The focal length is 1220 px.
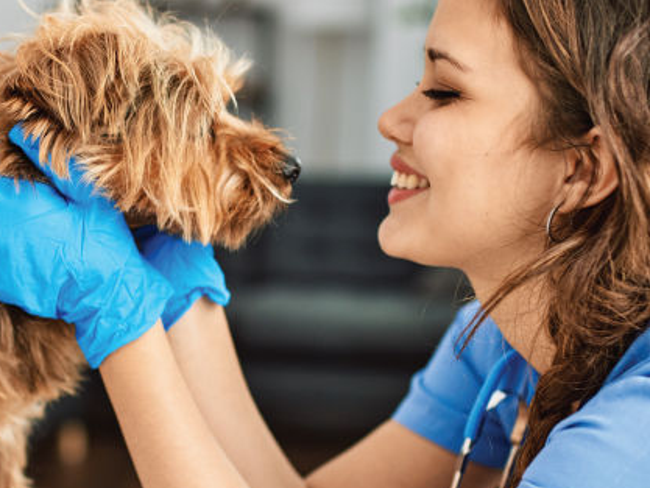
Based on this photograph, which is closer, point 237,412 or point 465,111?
point 465,111

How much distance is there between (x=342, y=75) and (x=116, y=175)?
8172mm

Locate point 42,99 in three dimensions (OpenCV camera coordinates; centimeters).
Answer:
(-31, -16, 132)

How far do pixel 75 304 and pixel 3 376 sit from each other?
0.44ft

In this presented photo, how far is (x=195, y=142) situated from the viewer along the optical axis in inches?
54.8

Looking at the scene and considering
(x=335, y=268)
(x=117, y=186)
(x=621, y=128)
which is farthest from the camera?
(x=335, y=268)

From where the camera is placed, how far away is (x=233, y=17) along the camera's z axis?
9327 mm

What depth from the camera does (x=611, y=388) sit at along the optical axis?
1023 millimetres

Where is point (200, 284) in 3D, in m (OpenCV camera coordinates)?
(-0.15, 0.05, 1.47)

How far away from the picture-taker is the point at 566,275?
3.71 feet

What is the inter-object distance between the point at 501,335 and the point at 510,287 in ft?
1.21

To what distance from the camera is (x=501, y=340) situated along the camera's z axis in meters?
1.51

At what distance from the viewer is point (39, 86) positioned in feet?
4.35

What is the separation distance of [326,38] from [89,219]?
8252 mm

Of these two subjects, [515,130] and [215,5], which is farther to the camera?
[215,5]

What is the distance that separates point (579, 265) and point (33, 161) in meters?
0.60

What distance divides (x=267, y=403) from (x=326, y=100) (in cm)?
461

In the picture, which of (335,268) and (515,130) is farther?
(335,268)

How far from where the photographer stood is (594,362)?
3.67ft

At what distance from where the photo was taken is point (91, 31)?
1.39 m

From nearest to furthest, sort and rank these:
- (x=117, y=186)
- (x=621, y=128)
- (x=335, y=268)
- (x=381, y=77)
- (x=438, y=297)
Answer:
(x=621, y=128), (x=117, y=186), (x=438, y=297), (x=335, y=268), (x=381, y=77)

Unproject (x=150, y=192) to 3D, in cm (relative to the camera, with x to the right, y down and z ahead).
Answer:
(-19, -6, 135)

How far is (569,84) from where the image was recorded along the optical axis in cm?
112
